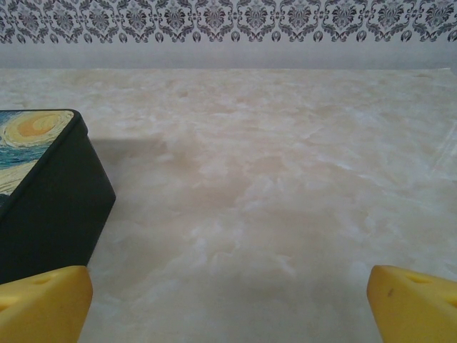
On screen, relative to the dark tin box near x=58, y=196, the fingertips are lower.
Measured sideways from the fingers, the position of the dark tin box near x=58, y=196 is 104 millimetres to the left.
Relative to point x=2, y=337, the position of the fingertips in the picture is higher.
